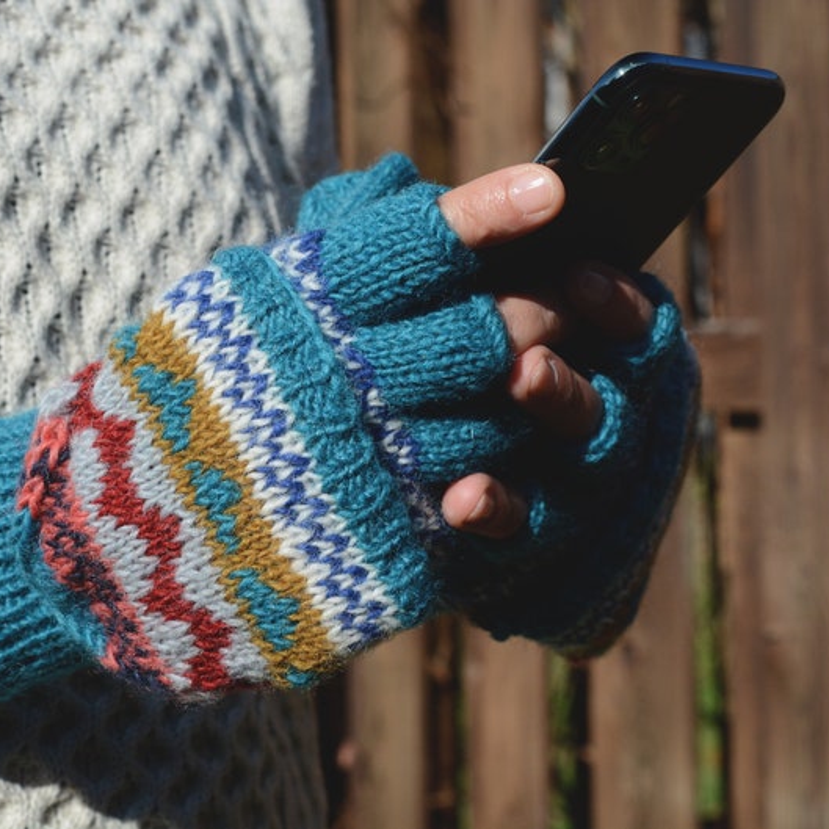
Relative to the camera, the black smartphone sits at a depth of 548 mm.
